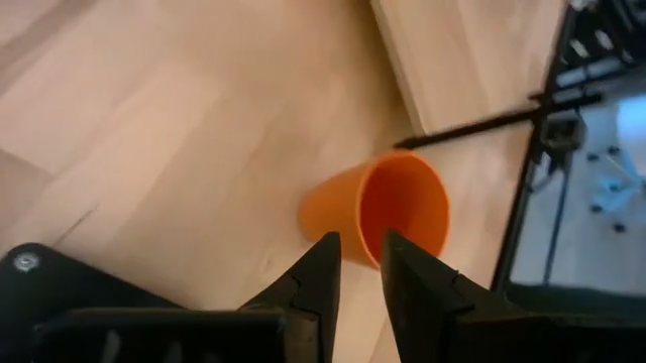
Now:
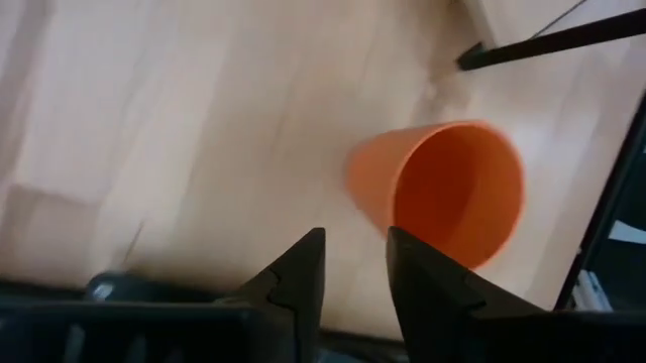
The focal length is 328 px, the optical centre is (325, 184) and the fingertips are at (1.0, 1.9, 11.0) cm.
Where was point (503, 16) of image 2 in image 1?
[429, 116]
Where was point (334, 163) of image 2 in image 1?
[289, 208]
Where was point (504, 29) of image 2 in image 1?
[430, 124]
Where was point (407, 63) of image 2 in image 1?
[360, 135]
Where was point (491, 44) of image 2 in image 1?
[421, 132]
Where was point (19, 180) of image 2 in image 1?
out of view
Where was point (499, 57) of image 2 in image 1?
[428, 141]
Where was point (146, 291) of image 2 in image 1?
[81, 274]
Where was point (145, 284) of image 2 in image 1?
[81, 267]
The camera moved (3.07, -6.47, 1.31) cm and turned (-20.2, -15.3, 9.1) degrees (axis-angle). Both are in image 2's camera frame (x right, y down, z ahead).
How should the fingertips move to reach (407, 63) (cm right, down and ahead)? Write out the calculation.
In image 1: (360, 135)
Lens distortion: small
Corrected for the turn = (360, 135) rotated by (20.2, 15.3, -9.1) degrees = (445, -19)
Disparity in y = -19 − 63 = -82 px
Pixels from centre = -19 − 184 = -203 px
Depth = (focal length × move down − pixels from centre × move ahead) / disparity = (328 × (-6.47) − (-203) × 1.31) / (-82) = (-2122.16 − (-265.93)) / (-82) = -1856.23 / (-82) = 22.6 cm
Right of the camera ≈ 5.6 cm
Down from the camera ≈ -8.5 cm
From the fingertips = (right, down, depth) − fingertips = (5.6, -8.5, 22.6) − (1.0, 1.9, 11.0) = (4.6, -10.4, 11.6) cm
Would the fingertips close on that exact spot? no
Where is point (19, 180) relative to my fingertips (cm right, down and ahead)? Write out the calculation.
In image 1: out of view, so can't triangulate
Depth by eye ≈ 17.9 cm
Right of the camera ≈ -16.9 cm
Down from the camera ≈ -0.2 cm
From the fingertips = (right, down, depth) − fingertips = (-16.9, -0.2, 17.9) − (1.0, 1.9, 11.0) = (-17.9, -2.1, 6.9) cm
Would the fingertips close on that exact spot? no
